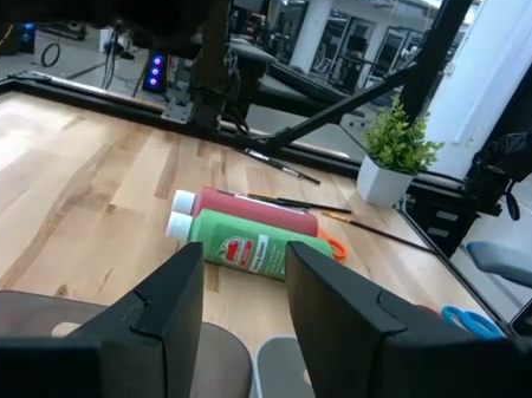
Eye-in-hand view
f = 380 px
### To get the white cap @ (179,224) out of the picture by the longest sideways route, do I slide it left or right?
right

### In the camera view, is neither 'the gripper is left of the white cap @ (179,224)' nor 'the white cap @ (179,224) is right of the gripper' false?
no

